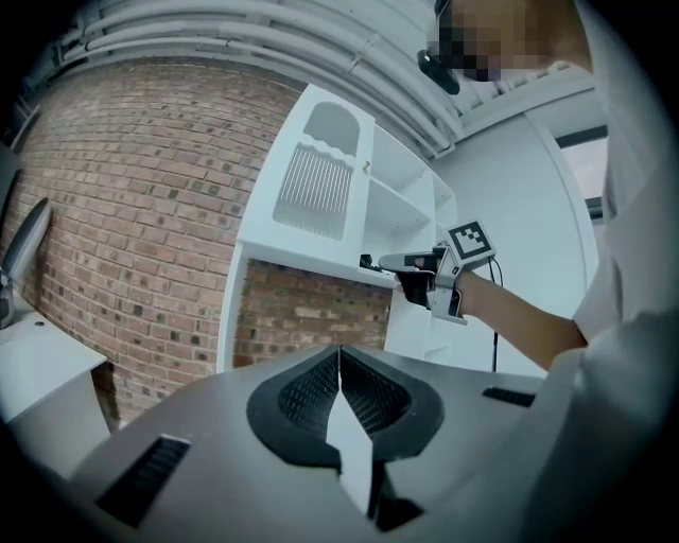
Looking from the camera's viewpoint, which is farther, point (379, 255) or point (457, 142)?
point (457, 142)

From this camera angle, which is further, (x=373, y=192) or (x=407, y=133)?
(x=407, y=133)

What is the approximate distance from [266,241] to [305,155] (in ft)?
0.87

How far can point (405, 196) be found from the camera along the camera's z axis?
0.85 metres

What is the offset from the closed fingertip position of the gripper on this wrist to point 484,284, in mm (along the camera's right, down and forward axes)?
(225, -26, 94)

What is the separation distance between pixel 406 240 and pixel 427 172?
406 mm

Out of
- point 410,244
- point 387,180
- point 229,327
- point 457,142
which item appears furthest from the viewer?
point 457,142

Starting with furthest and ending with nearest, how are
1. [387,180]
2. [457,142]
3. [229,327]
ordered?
[457,142]
[387,180]
[229,327]

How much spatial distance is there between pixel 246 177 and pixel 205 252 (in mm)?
362

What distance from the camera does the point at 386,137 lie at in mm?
596

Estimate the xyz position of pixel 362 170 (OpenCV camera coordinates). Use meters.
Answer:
(0.075, -0.309, 0.459)

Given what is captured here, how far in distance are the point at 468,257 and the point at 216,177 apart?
853 millimetres

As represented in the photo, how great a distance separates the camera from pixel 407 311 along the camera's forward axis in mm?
712

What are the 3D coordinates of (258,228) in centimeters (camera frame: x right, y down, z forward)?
(-17.0, -8.3, 31.3)

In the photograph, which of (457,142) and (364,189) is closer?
(364,189)

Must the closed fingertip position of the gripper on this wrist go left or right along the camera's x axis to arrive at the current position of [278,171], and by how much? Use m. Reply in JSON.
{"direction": "left", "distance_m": 0.152}

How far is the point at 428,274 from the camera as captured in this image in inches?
9.78

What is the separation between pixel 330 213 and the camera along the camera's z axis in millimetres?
407

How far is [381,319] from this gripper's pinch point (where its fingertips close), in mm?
860

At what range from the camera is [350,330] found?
790mm

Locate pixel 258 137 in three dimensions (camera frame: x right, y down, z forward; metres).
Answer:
(-0.393, -0.641, 0.607)

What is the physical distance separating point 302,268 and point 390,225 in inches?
20.03

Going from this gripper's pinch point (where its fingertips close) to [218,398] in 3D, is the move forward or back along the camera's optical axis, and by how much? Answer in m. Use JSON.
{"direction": "back", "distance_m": 0.067}

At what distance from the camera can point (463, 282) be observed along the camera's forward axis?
211mm

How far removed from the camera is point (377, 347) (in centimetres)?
87.2

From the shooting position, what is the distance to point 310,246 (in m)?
0.37

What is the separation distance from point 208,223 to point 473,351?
1673mm
